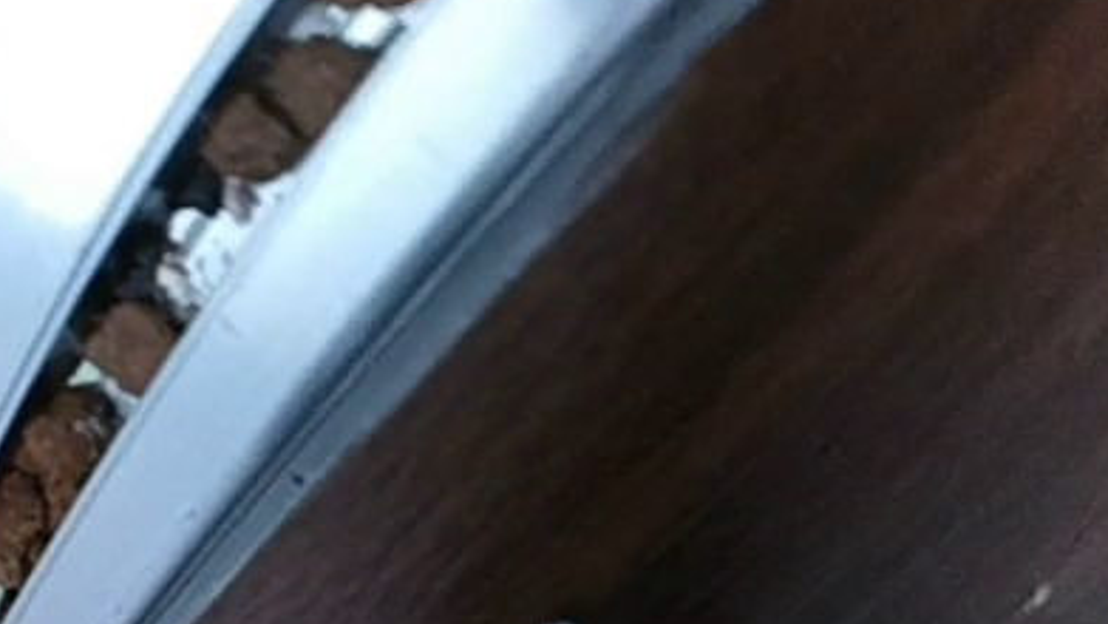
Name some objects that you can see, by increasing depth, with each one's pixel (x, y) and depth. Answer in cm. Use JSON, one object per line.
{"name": "brown pellet", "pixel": [310, 80], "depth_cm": 6.2}
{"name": "brown pellet", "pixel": [242, 140], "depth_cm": 6.4}
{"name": "brown pellet", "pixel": [134, 338], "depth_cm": 7.0}

